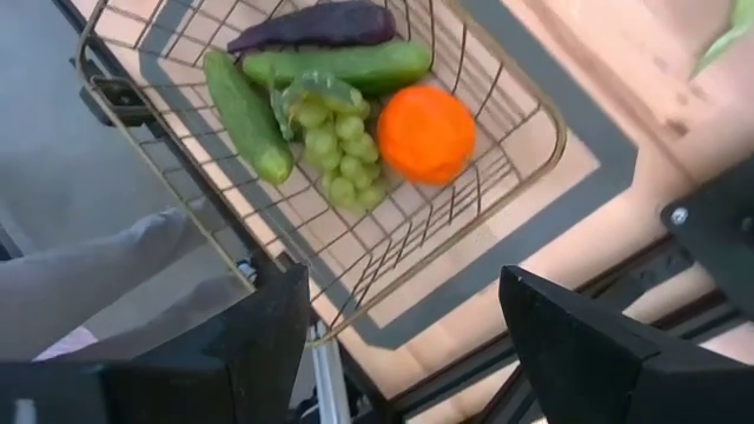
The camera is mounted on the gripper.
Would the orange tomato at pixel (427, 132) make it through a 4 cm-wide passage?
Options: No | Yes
No
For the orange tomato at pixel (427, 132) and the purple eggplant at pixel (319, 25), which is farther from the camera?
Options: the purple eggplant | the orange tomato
the purple eggplant
